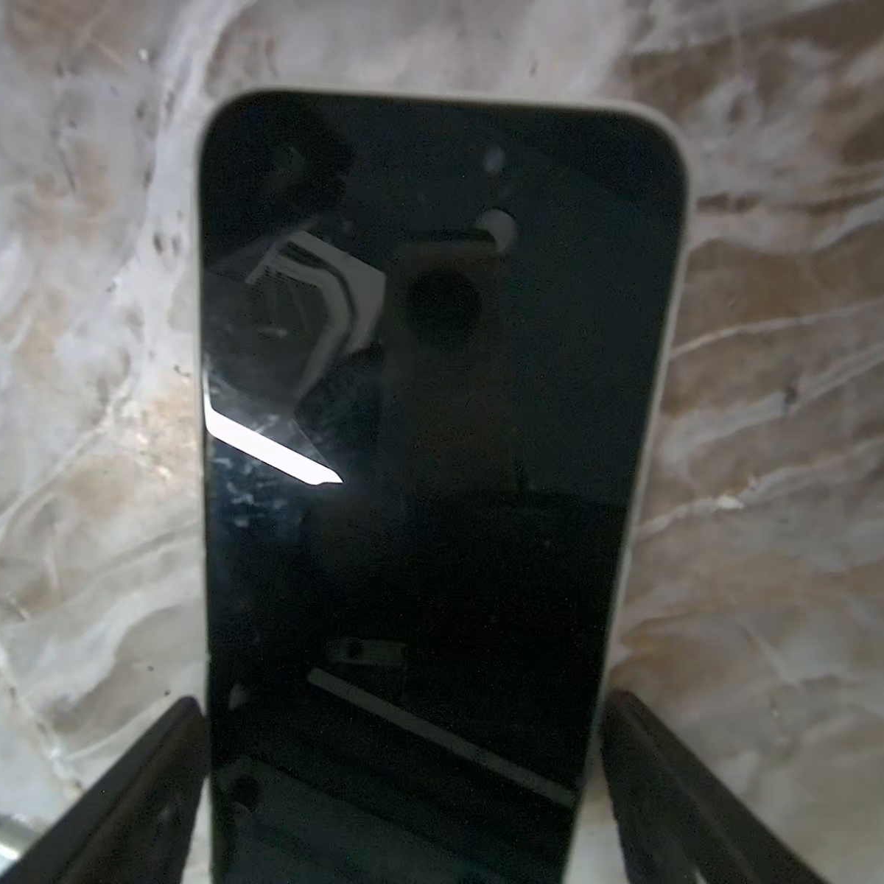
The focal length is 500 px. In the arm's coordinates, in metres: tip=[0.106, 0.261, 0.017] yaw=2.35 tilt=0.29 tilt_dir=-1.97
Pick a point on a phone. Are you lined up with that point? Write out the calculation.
Phone: at (415, 473)
Where the gripper would land: (404, 712)
Gap right in the image ≈ 0.003 m
Gap up in the image ≈ 0.045 m
Image right, in the arm's axes = (cos(yaw), sin(yaw)) = (cos(2.35), sin(2.35)) = (-0.703, 0.711)
Image up, in the arm's axes = (-sin(yaw), cos(yaw)) = (-0.711, -0.703)
Move = gap right * image right + gap up * image up = 0.003 * (-0.703, 0.711) + 0.045 * (-0.711, -0.703) = (-0.034, -0.030) m
New position = tip + move = (0.106, 0.261) + (-0.034, -0.030) = (0.072, 0.231) m
Length of the move = sqrt((-0.034)^2 + (-0.030)^2) = 0.045 m
Lined up (within 0.02 m)? 0.045 >= 0.02, so no
